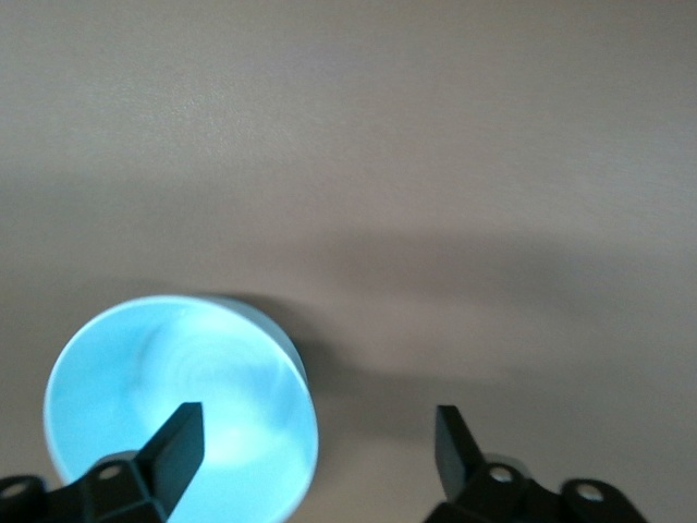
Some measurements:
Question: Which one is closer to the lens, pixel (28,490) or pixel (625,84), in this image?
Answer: Pixel (28,490)

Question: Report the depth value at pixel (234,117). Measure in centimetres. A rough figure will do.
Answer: 20 centimeters

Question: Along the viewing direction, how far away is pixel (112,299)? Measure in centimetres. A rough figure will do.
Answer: 21 centimeters

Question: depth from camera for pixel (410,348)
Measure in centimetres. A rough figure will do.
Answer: 21 centimeters

